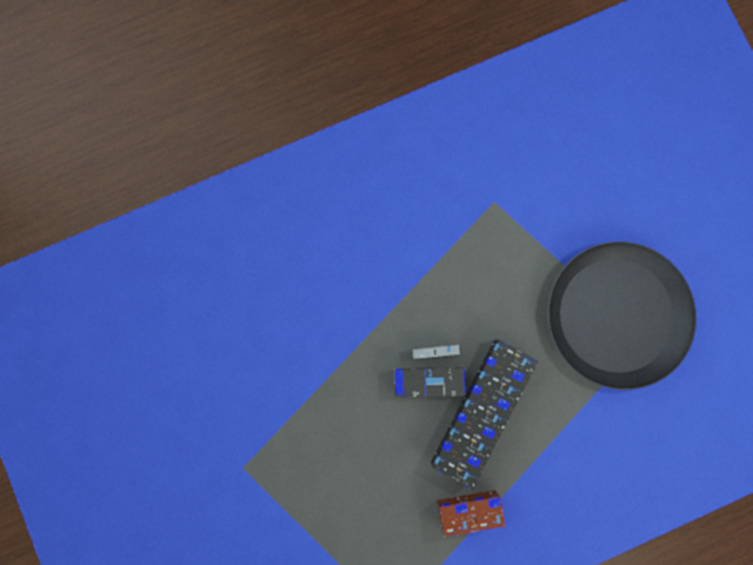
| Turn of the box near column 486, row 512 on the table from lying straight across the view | 9° |
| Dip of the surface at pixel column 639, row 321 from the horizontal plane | 0° |
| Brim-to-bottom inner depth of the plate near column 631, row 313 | 1 in |
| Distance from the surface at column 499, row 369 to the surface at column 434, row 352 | 4 in |
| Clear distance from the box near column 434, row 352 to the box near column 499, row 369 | 2 in |
